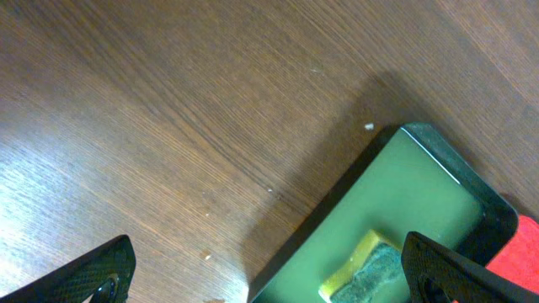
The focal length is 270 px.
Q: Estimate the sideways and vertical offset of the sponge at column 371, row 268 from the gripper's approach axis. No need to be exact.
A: 11 centimeters right; 17 centimeters down
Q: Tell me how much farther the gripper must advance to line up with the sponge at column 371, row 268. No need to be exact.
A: 14 centimeters
